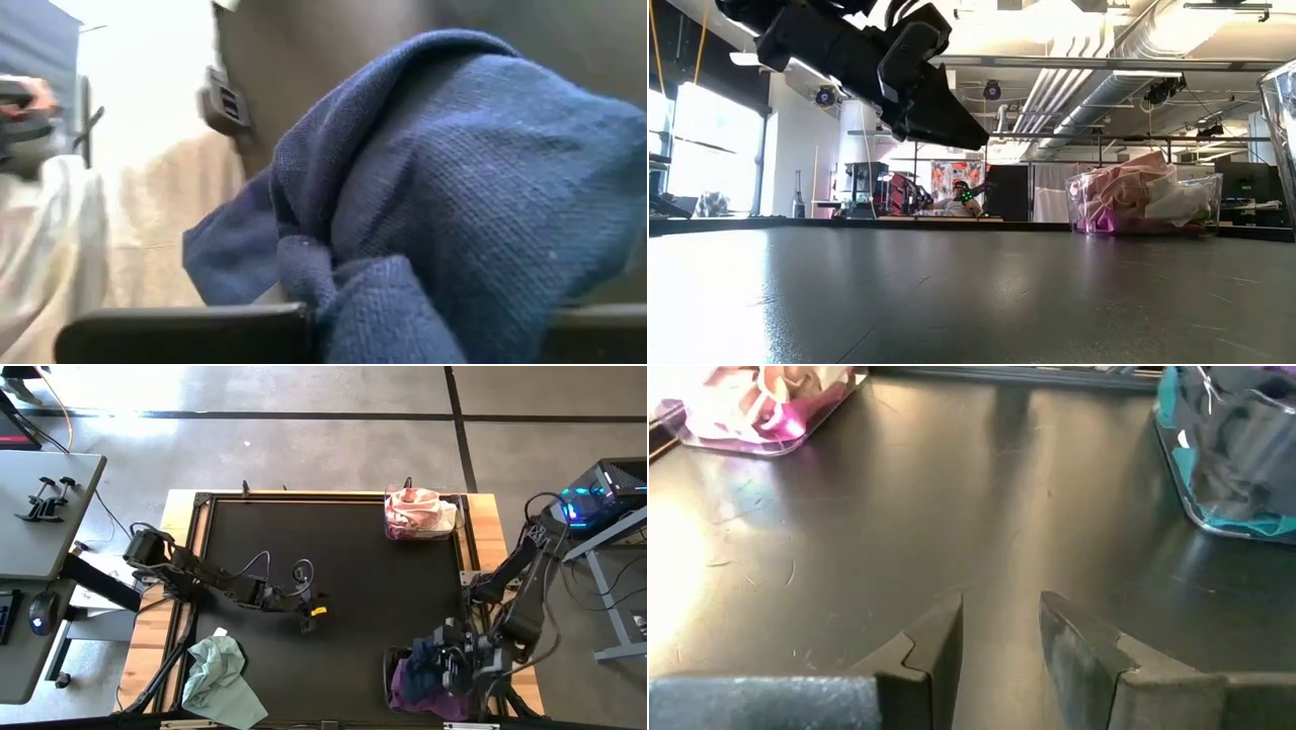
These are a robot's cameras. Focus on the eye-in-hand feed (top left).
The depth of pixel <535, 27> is 29.3 cm.
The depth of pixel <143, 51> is 204.7 cm.
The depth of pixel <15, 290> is 48.8 cm.
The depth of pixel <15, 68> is 183.2 cm.
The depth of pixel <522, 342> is 3.6 cm.
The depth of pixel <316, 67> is 37.9 cm.
